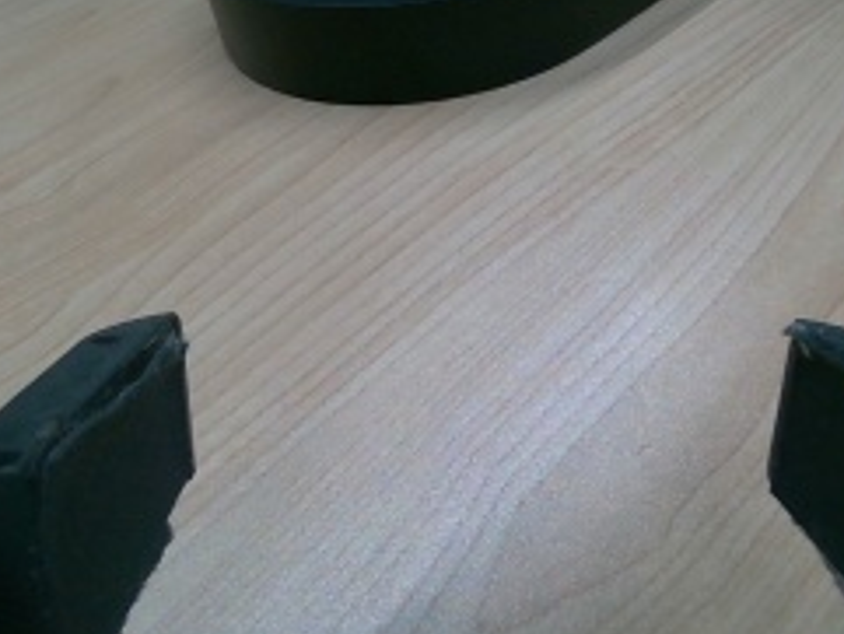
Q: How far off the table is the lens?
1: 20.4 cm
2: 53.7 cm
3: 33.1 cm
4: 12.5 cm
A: 4
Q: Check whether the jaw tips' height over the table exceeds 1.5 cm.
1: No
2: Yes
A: 2
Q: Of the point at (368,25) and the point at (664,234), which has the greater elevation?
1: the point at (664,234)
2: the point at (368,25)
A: 2
